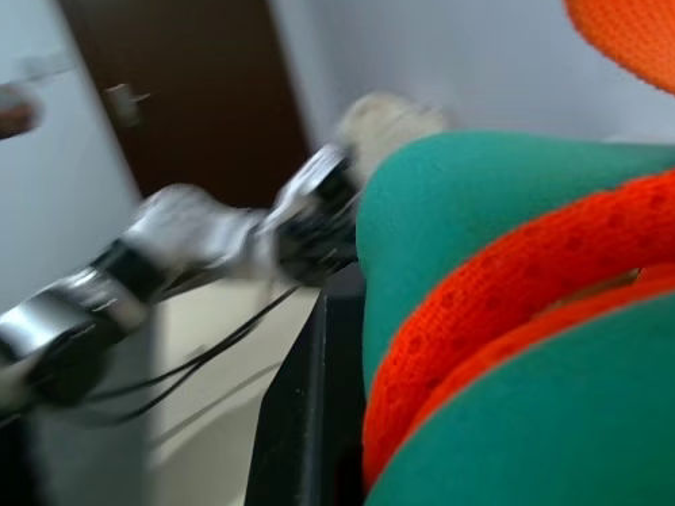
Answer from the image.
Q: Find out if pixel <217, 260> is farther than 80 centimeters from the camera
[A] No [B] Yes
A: A
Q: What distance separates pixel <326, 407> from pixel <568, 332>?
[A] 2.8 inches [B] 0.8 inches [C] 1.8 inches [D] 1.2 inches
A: D
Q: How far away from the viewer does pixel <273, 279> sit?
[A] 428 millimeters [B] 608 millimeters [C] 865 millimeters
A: A
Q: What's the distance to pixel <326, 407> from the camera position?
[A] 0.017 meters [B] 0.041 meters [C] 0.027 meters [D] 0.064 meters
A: D
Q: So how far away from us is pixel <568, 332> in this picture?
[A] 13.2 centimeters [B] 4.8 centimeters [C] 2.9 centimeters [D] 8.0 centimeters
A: B
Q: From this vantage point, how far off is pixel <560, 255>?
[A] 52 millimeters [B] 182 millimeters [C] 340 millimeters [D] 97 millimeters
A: A
